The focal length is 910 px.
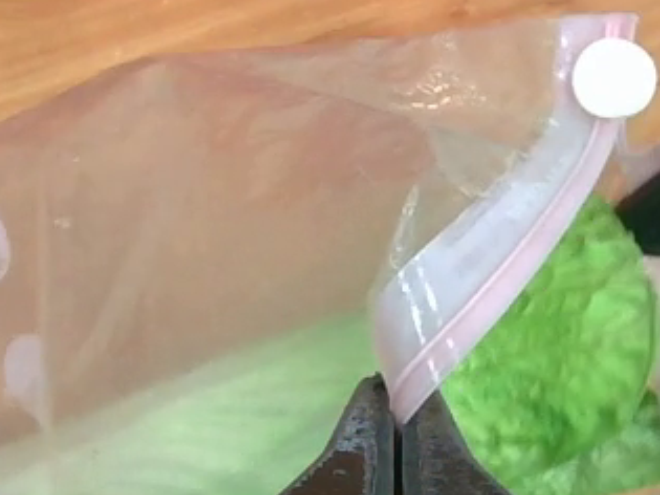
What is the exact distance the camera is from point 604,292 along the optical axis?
0.743 feet

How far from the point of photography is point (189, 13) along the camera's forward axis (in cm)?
42.9

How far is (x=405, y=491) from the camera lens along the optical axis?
0.10 m

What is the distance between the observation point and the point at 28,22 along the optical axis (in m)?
0.41

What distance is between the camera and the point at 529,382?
223 mm

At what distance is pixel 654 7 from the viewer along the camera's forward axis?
0.50 m

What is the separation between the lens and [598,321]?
225 mm

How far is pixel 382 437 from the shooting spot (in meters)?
0.12
